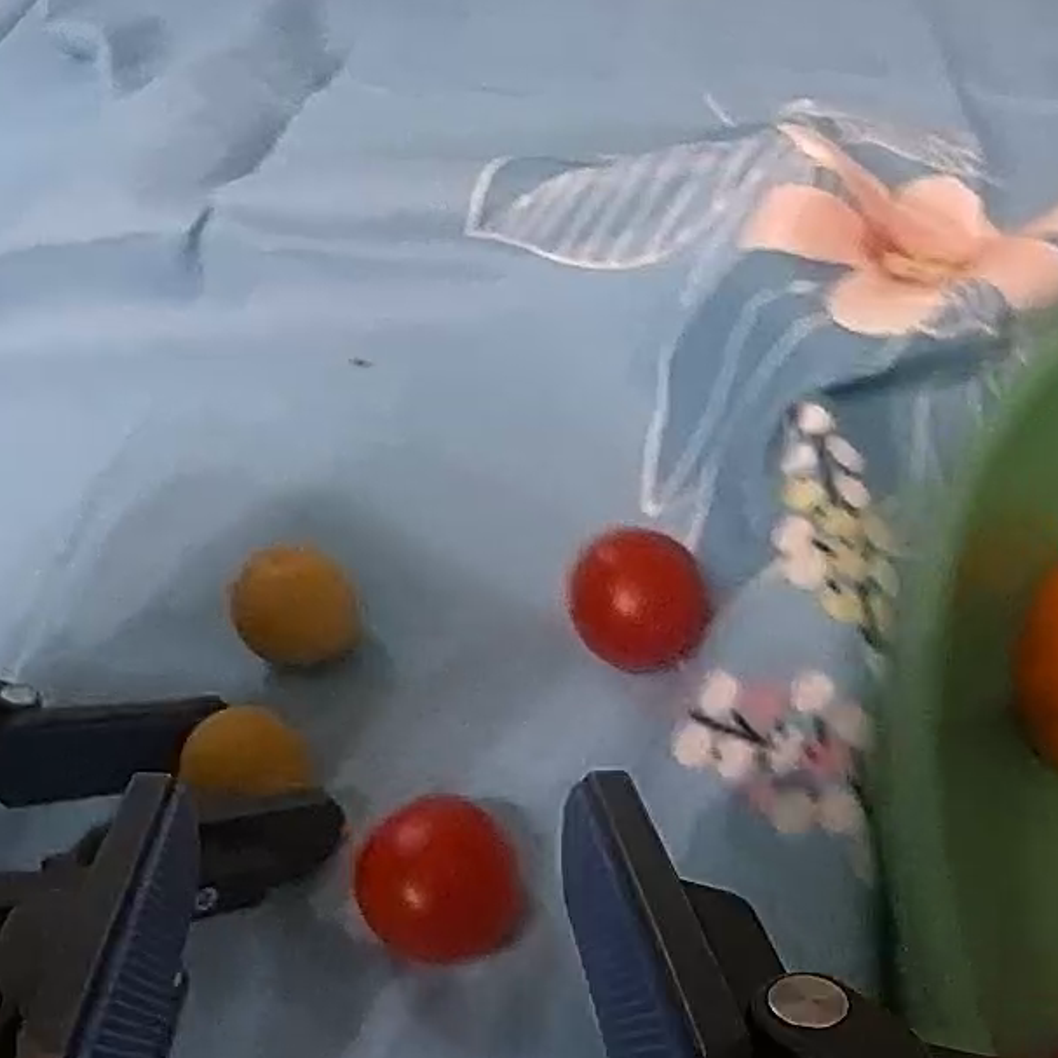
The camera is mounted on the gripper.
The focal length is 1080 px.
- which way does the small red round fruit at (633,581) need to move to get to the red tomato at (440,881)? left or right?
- left
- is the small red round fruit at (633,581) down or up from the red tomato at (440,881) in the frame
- up
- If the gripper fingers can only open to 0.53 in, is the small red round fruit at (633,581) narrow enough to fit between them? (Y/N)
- N
